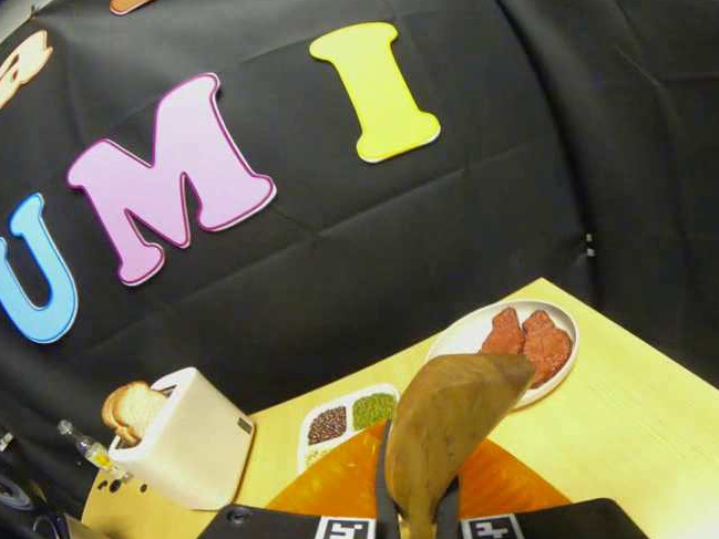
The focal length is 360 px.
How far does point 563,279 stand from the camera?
0.723 m

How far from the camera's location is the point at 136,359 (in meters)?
0.620

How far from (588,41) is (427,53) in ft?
1.070

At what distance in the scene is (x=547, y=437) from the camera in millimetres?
276

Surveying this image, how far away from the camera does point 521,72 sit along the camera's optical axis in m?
0.588

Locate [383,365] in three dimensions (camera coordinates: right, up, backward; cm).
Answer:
(3.5, -17.2, -54.3)

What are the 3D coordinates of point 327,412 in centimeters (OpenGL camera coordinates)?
(-5.3, -23.5, -48.2)

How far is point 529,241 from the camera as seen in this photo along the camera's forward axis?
0.685 m

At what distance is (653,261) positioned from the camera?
56.5cm

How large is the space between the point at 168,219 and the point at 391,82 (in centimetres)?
48.7

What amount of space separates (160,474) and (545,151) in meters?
0.929

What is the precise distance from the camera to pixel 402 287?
664 millimetres

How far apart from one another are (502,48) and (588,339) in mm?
666

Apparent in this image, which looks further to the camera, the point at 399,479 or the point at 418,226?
the point at 418,226

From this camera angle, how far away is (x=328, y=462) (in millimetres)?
102

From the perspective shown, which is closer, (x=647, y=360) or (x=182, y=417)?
(x=647, y=360)

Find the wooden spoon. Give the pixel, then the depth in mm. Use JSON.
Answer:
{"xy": [441, 436], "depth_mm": 86}

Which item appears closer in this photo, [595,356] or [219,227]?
[595,356]
